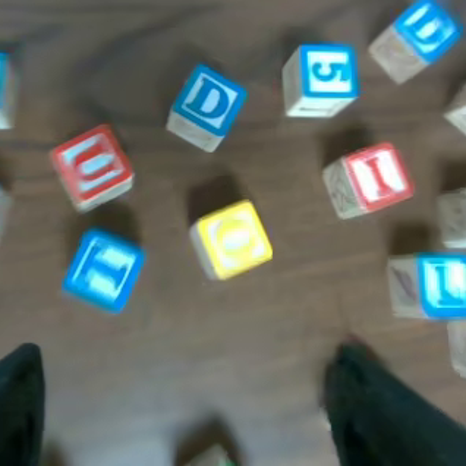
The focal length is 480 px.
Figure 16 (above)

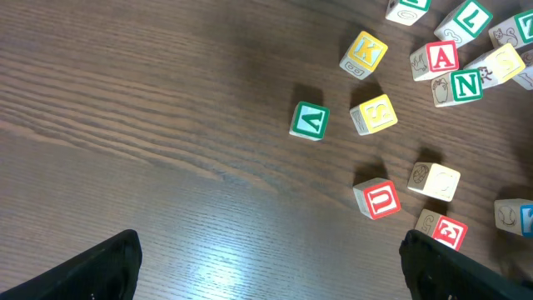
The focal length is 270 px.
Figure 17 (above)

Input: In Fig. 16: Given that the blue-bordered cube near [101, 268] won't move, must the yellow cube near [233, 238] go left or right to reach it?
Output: left
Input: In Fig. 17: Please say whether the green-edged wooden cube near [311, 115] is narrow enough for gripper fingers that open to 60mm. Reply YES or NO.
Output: YES
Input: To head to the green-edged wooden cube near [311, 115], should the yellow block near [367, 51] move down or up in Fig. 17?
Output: down
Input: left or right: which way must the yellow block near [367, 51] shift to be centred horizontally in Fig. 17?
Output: left
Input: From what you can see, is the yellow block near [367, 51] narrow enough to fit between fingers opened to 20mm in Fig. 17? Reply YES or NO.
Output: NO
